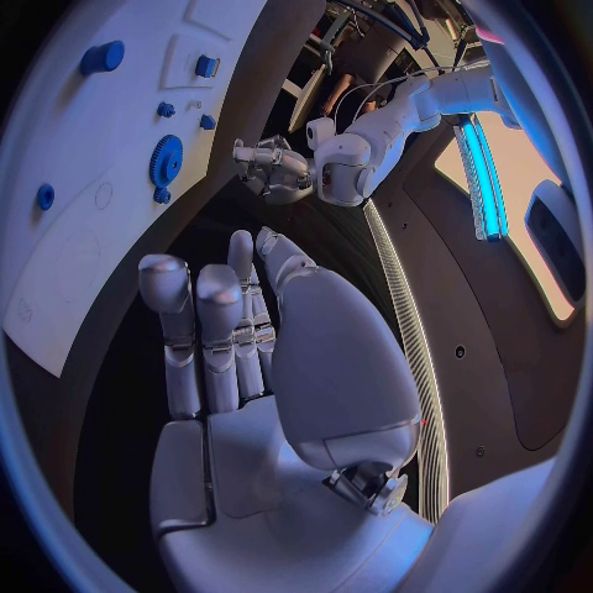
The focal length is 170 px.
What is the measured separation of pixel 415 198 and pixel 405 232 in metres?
0.494

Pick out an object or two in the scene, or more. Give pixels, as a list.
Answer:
- board [74, 185]

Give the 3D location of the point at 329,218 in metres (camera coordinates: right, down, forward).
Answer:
(0.378, -0.636, 1.590)

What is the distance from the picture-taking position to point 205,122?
7.53 inches

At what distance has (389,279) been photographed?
172.6 cm

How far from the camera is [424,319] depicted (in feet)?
3.970

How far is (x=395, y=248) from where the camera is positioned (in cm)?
181.6

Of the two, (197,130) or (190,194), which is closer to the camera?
(197,130)

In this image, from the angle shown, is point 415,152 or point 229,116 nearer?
point 229,116

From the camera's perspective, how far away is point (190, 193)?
29.9 centimetres

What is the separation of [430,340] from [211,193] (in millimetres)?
1633

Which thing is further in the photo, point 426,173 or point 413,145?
point 413,145

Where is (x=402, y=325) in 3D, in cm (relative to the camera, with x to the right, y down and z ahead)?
(104.4, 22.0, 136.6)

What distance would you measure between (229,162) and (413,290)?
1750 millimetres

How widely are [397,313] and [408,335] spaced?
0.257 metres

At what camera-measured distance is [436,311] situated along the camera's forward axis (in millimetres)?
1122

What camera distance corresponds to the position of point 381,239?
2.115m

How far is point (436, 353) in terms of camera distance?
3.273ft
